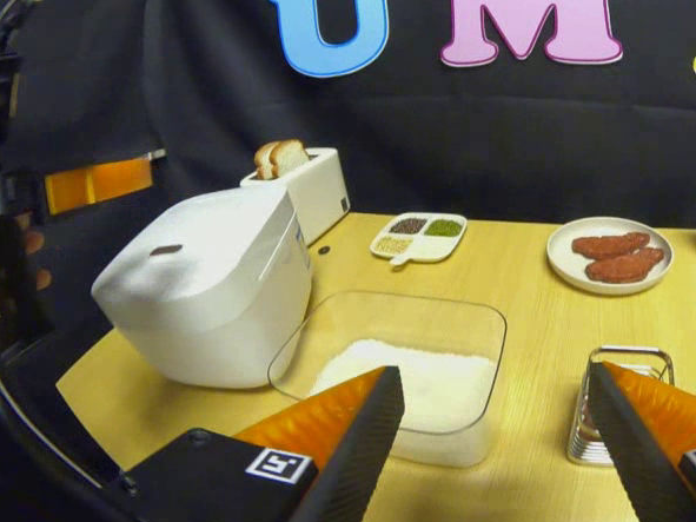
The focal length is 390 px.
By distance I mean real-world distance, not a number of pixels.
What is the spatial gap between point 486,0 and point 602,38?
0.772 ft

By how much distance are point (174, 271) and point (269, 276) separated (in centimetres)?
11.3

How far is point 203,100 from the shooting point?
0.861 metres

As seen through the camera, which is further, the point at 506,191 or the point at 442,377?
the point at 506,191

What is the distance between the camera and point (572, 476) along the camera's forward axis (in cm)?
24.0

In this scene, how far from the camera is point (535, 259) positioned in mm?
536

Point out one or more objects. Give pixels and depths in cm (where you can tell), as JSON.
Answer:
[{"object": "wire chopstick holder", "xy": [585, 438]}, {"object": "rice cooker", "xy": [199, 285], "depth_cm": 35.3}]

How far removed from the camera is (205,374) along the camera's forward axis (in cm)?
41.4

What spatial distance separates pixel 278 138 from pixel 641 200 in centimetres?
84.4

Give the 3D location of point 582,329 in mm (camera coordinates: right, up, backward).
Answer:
(270, -104, -386)

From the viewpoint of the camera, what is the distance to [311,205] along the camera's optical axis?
73.8 centimetres

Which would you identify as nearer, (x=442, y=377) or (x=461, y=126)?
(x=442, y=377)

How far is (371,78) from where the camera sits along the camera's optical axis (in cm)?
71.3

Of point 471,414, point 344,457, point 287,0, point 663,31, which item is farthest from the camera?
point 287,0

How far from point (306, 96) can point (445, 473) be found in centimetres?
83.3

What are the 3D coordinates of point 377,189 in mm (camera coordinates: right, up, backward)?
(66, 188, -871)

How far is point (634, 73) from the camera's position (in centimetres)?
45.0

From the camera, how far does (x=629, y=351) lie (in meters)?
0.249
